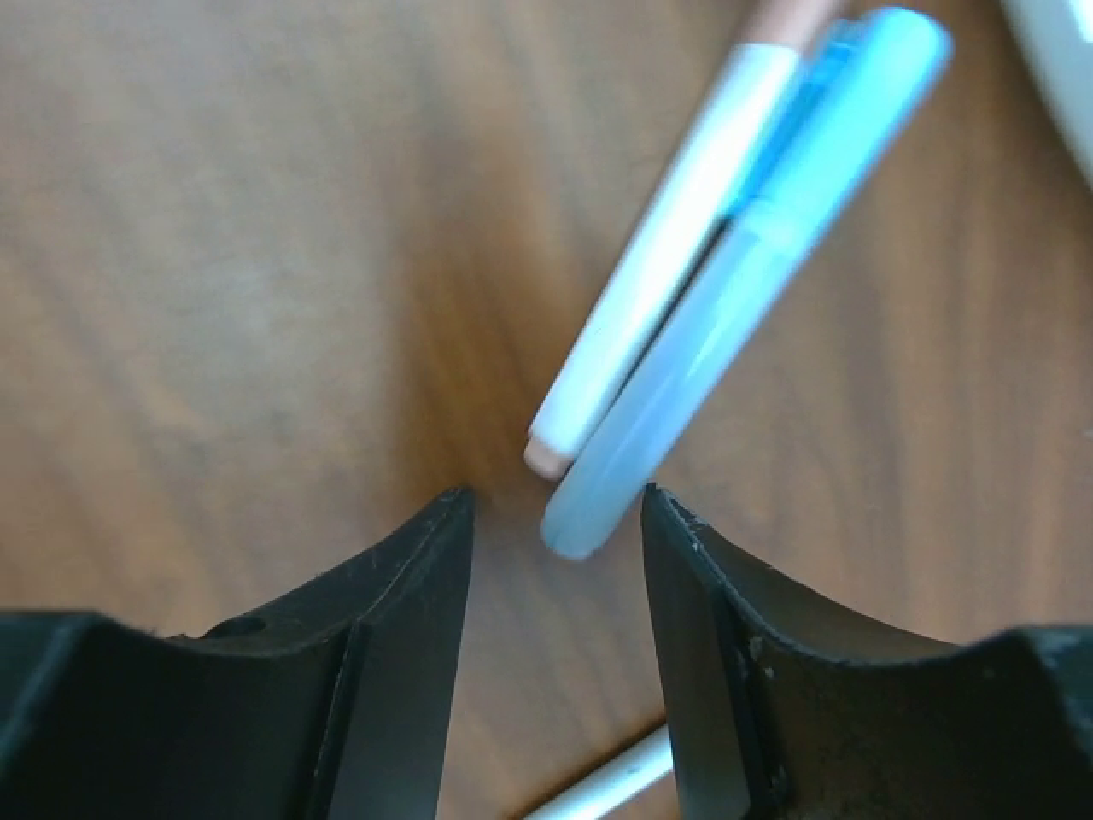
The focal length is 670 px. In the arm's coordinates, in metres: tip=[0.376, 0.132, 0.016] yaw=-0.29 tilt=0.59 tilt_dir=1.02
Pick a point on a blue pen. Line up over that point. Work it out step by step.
Blue pen: pixel (900, 50)
Going straight down, the gripper lands at: (553, 501)
Offset right in the image ≈ 0.061 m
Offset up in the image ≈ 0.089 m
Image right, in the arm's axes = (cos(yaw), sin(yaw)) = (cos(-0.29), sin(-0.29)) = (0.958, -0.286)
Image up, in the arm's axes = (-sin(yaw), cos(yaw)) = (0.286, 0.958)
Move = offset right × image right + offset up × image up = 0.061 × (0.958, -0.286) + 0.089 × (0.286, 0.958) = (0.084, 0.068) m
Goal = tip + move = (0.376, 0.132) + (0.084, 0.068) = (0.460, 0.200) m
Distance to move = √(0.084² + 0.068²) = 0.108 m
Lined up before moving (within 0.02 m)? 0.108 ≥ 0.02, so no
